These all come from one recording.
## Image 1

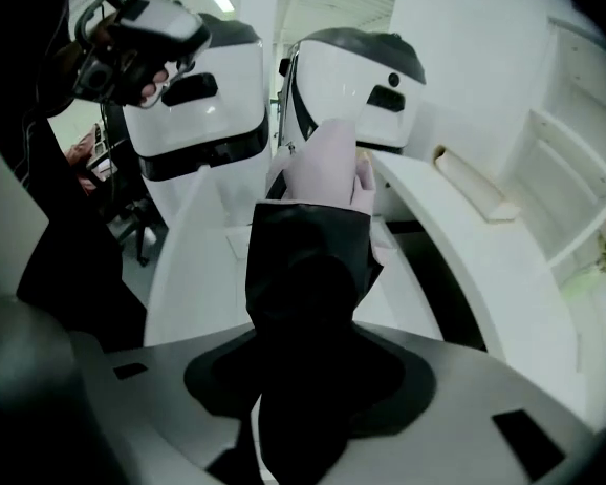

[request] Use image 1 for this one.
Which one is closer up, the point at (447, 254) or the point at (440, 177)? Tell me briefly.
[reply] Looks like the point at (447, 254).
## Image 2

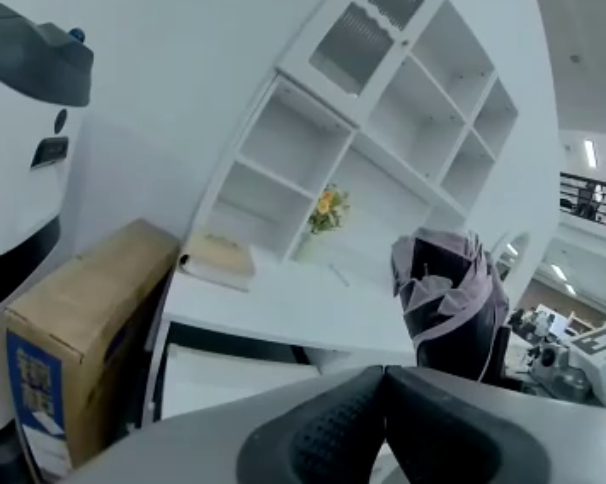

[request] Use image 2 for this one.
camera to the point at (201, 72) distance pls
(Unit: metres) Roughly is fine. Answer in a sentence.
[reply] The depth is 0.85 m.
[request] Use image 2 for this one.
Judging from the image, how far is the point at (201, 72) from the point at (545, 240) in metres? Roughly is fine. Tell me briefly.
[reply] About 3.20 m, straight-line.
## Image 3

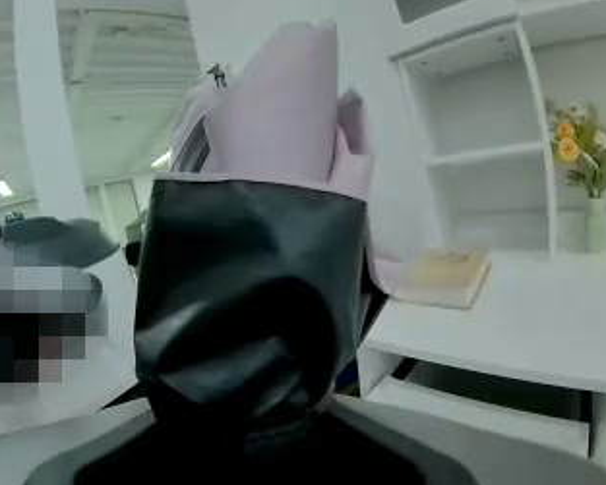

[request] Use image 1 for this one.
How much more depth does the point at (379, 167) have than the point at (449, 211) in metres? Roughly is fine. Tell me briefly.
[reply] About 0.06 m.
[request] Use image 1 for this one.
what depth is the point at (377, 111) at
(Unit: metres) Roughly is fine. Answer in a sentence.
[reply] It's about 0.48 m away.
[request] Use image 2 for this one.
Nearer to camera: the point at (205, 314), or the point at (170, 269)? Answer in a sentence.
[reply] The closer one is the point at (205, 314).
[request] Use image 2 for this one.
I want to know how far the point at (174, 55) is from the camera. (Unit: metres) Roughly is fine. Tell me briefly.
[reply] 0.81 m from the camera.
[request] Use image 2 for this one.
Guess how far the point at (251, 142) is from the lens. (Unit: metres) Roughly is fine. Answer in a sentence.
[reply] That's 0.94 m.
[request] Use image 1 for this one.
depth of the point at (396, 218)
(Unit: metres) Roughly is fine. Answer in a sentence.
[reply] The depth is 0.36 m.
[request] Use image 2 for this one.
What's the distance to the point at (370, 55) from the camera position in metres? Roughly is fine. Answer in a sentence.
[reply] That's 0.73 m.
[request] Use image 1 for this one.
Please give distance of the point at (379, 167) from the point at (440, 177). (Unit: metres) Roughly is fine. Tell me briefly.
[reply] Straight line: 0.13 m.
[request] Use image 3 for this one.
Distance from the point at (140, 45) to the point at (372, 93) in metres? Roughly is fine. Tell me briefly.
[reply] Estimated: 2.28 m.
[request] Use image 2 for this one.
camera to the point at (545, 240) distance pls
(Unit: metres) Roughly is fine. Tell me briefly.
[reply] Roughly 1.95 m from the viewpoint.
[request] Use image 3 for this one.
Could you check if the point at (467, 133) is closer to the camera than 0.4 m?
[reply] No
